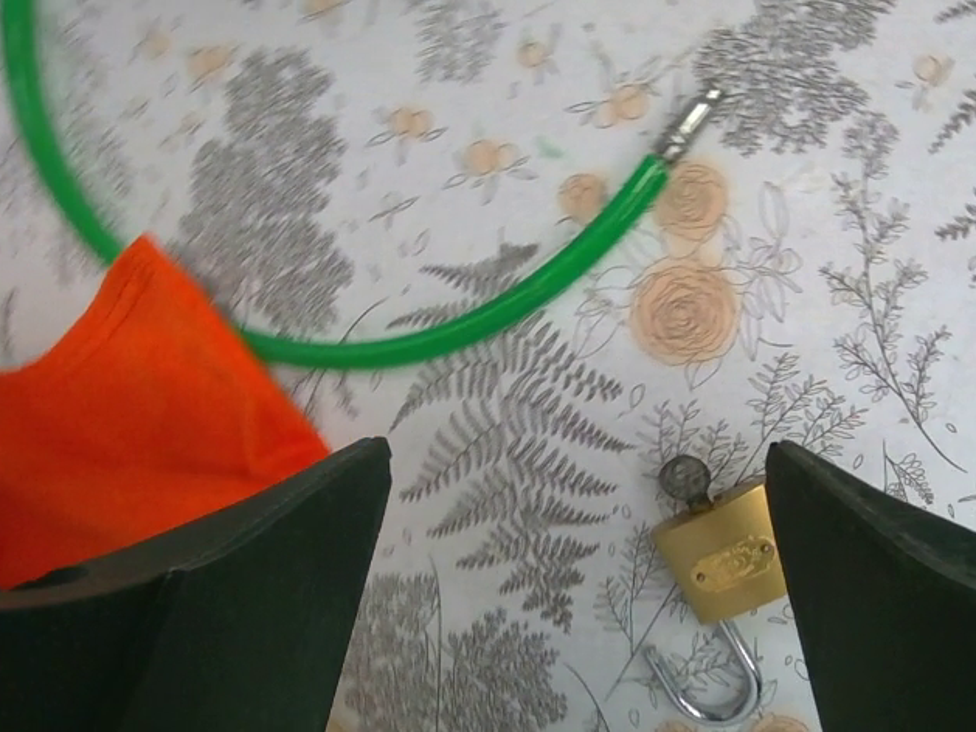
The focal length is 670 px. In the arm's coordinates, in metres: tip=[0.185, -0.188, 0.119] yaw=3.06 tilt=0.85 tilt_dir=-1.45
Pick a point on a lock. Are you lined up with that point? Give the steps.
Lock: at (714, 542)
Going straight down, the gripper lands at: (644, 402)
Error right in the picture ≈ 0.027 m
Error up in the picture ≈ -0.048 m
Picture right, in the arm's axes = (cos(yaw), sin(yaw)) = (cos(3.06), sin(3.06)) = (-0.997, 0.082)
Picture up, in the arm's axes = (-sin(yaw), cos(yaw)) = (-0.082, -0.997)
Move = error right · picture right + error up · picture up = 0.027 · (-0.997, 0.082) + (-0.048) · (-0.082, -0.997) = (-0.023, 0.050) m
Target = tip + move = (0.185, -0.188) + (-0.023, 0.050) = (0.162, -0.138) m
Length of the move = √((-0.023)² + 0.050²) = 0.055 m
Lined up (within 0.02 m)? 0.055 ≥ 0.02, so no
